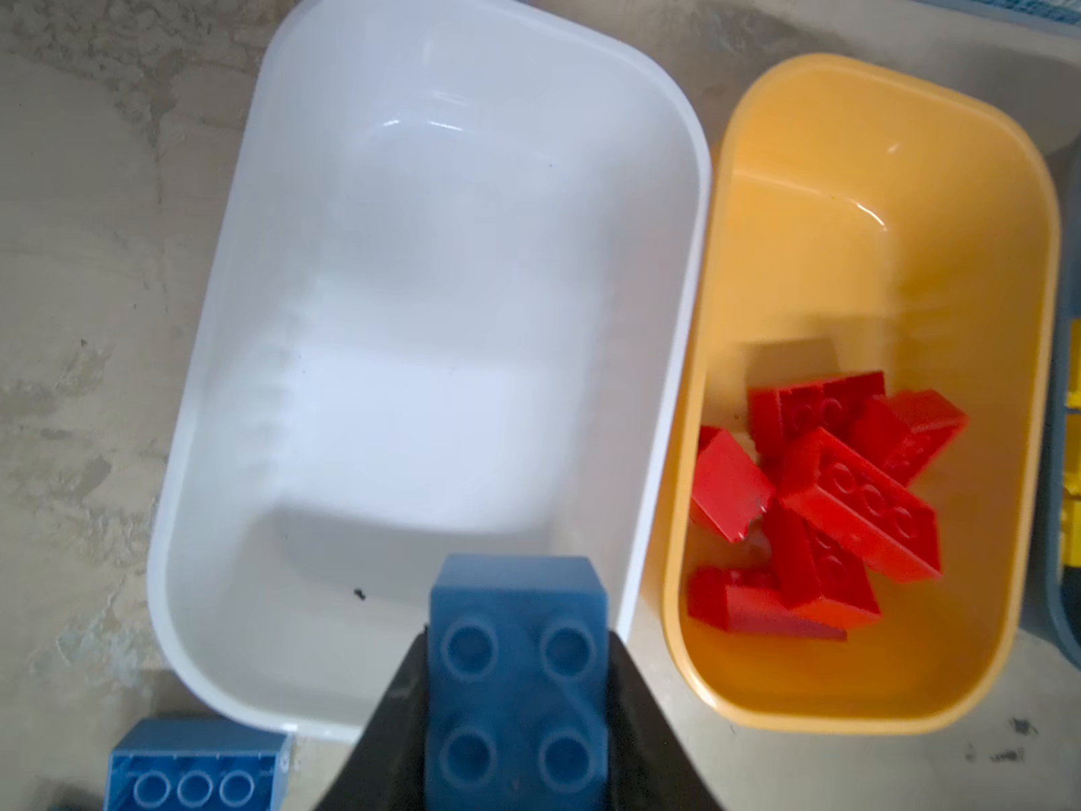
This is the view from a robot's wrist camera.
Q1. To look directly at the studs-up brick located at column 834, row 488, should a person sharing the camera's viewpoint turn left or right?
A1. right

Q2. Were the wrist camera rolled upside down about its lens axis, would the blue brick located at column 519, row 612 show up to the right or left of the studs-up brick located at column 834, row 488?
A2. right

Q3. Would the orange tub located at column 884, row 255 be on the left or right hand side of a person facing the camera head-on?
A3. left

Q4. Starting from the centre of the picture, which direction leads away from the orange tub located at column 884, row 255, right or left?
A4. left

